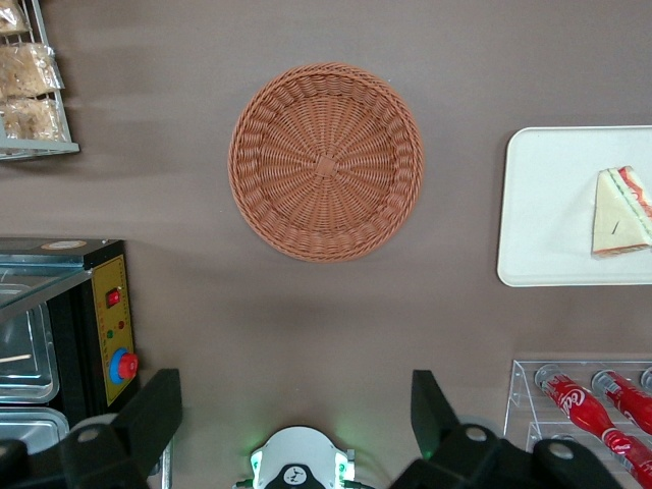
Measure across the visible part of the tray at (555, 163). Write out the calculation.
Physical size ≈ 26.5 cm
Edges: (574, 127), (574, 284)
Apparent size = 284 − 127 = 157 px
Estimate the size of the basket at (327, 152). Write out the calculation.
Physical size ≈ 29.0 cm
Edges: (326, 63), (326, 261)
Apparent size = 261 − 63 = 198 px
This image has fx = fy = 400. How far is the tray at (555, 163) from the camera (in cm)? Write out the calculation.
Depth = focal length × physical size ÷ apparent size = 400 × 26.5 ÷ 157 = 67.5 cm
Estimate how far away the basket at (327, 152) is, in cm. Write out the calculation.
Depth = focal length × physical size ÷ apparent size = 400 × 29.0 ÷ 198 = 58.6 cm
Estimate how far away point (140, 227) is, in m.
0.673
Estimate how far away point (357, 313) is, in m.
0.706
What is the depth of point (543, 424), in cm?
75.4
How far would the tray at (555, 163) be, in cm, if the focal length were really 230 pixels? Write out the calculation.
Depth = focal length × physical size ÷ apparent size = 230 × 26.5 ÷ 157 = 38.8 cm
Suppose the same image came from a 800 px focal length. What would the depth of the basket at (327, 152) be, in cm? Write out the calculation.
Depth = focal length × physical size ÷ apparent size = 800 × 29.0 ÷ 198 = 117.2 cm
